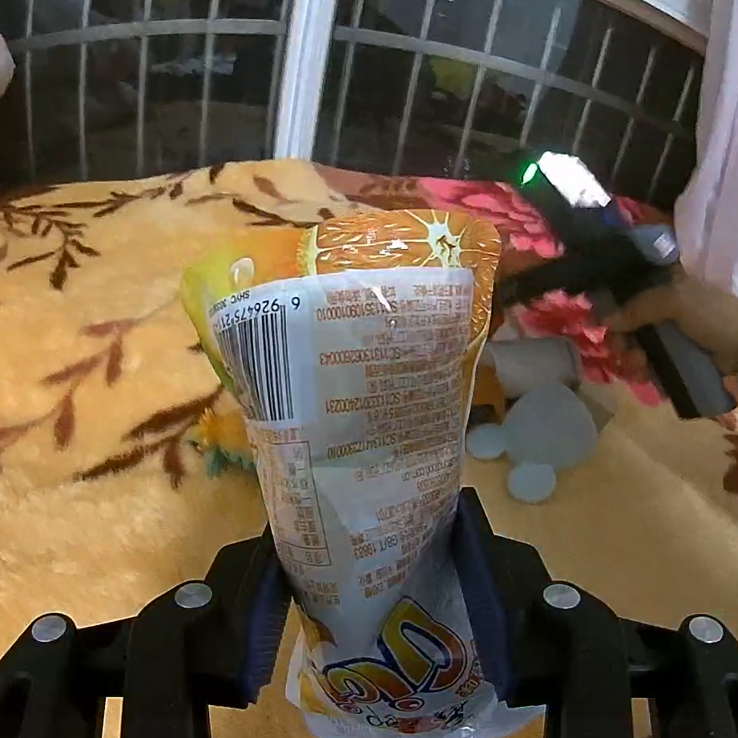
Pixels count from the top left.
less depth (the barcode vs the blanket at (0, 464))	barcode
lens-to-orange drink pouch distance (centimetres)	8.3
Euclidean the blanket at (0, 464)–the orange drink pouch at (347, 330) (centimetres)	27.4
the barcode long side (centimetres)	1.9
